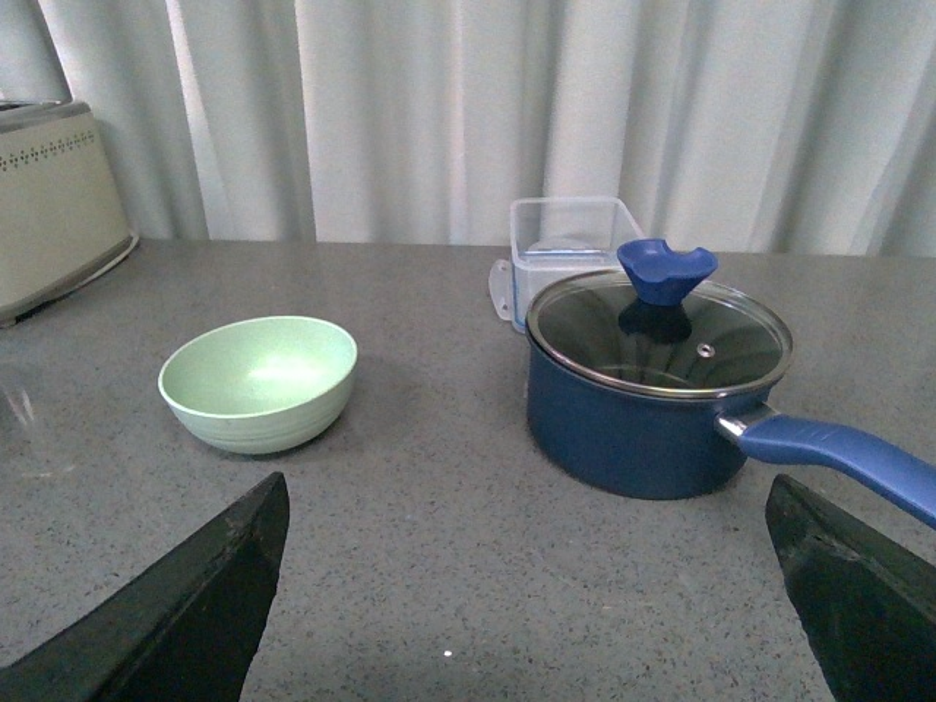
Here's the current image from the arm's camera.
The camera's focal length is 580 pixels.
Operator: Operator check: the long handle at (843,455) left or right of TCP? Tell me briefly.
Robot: Should be right.
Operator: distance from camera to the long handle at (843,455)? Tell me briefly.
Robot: Around 26.6 centimeters.
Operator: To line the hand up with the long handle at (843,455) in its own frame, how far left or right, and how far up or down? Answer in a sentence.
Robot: It's 16.4 centimeters right and 10.3 centimeters down in the gripper's frame.
